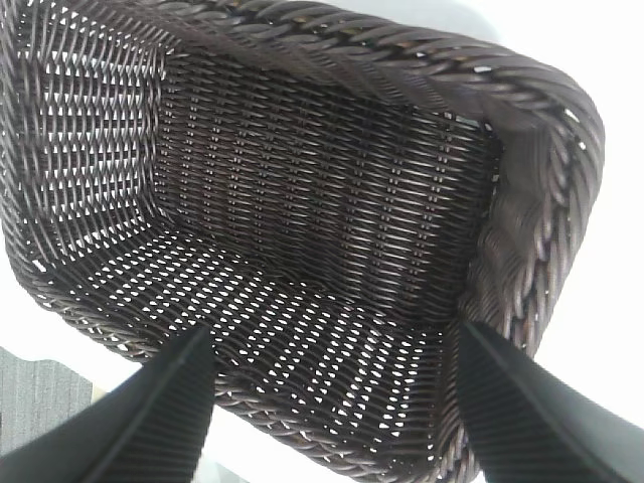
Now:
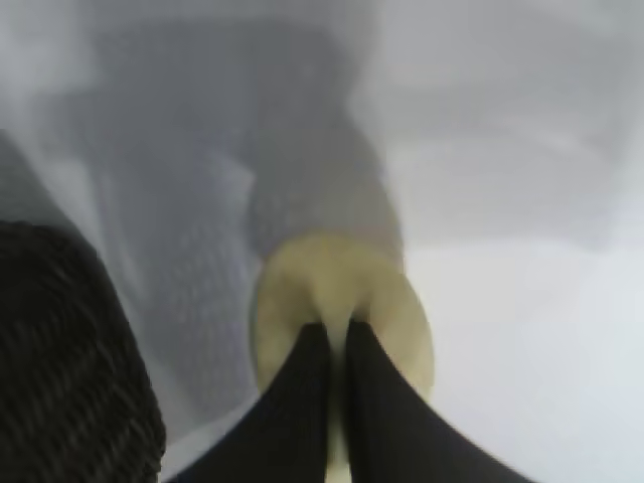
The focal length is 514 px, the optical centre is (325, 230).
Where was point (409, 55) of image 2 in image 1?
out of view
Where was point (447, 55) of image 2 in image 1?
out of view
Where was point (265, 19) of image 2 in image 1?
out of view
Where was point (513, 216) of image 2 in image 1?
out of view
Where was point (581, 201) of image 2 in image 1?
out of view
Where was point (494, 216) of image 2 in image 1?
out of view
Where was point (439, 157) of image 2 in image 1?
out of view
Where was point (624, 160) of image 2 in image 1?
out of view
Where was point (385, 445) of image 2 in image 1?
on the gripper
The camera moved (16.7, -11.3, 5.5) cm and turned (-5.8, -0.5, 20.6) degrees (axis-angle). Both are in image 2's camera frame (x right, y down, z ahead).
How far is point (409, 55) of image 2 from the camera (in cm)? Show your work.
Same point in image 1: out of view, so can't triangulate
Depth by eye ≈ 14.5 cm
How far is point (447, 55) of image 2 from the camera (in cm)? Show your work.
Same point in image 1: out of view, so can't triangulate
Depth by eye ≈ 14.2 cm
